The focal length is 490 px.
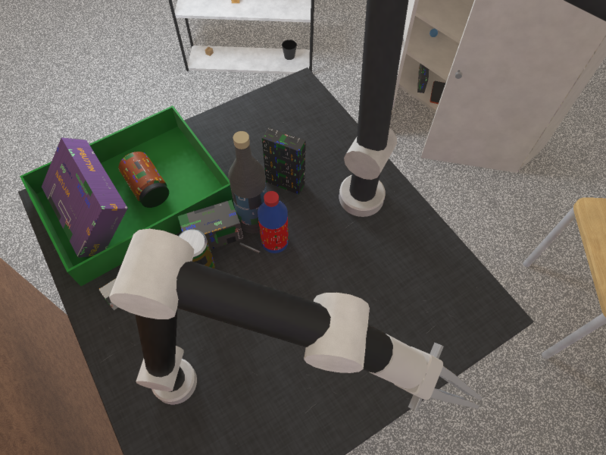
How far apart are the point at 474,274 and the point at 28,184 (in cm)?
106.8

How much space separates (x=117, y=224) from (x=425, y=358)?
743mm

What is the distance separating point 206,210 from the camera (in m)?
1.107

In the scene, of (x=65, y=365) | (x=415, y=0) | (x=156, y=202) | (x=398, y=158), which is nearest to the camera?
(x=156, y=202)

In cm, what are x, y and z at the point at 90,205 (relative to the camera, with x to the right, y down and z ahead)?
(-45.1, -4.6, 103.9)

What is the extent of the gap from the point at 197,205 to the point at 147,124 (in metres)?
0.295

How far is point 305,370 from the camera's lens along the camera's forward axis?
1003 mm

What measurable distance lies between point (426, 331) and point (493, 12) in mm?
1153

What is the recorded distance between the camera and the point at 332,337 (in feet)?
1.694

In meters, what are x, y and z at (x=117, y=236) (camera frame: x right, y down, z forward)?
(-0.436, 0.022, 1.152)

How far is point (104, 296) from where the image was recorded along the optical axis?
1040mm

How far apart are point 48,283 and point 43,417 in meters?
1.004

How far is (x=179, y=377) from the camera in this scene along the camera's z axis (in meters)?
0.921

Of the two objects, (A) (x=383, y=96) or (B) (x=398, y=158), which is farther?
(B) (x=398, y=158)

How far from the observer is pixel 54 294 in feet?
6.370

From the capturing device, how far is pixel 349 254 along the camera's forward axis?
1.138m

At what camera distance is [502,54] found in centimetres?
174.7

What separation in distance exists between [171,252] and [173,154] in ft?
2.781

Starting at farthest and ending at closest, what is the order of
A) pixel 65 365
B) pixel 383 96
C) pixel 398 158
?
pixel 398 158
pixel 65 365
pixel 383 96

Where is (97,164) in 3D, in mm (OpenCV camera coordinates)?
(-465, -141, 1106)

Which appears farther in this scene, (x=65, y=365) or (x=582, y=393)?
(x=582, y=393)

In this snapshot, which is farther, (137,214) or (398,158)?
(398,158)

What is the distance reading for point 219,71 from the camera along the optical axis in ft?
8.465
